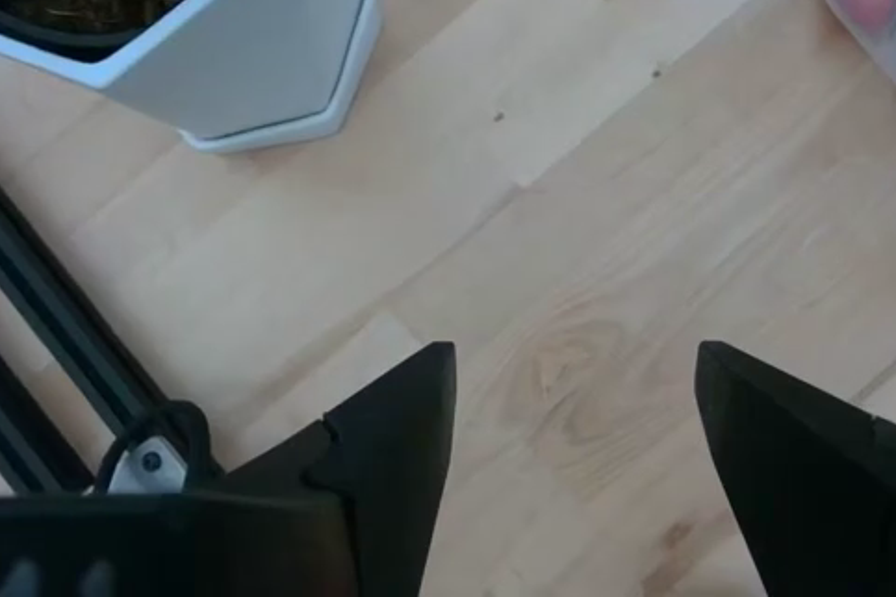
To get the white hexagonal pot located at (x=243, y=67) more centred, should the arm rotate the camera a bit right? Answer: no
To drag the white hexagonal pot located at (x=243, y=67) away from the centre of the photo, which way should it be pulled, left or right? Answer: left
